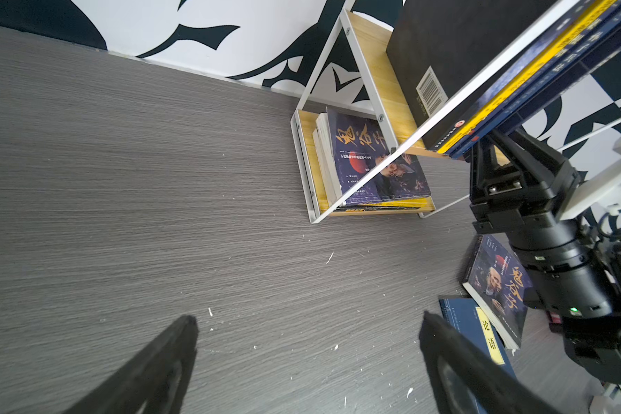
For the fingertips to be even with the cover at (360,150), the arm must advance 317 millimetres.
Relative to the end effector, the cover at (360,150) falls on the right.
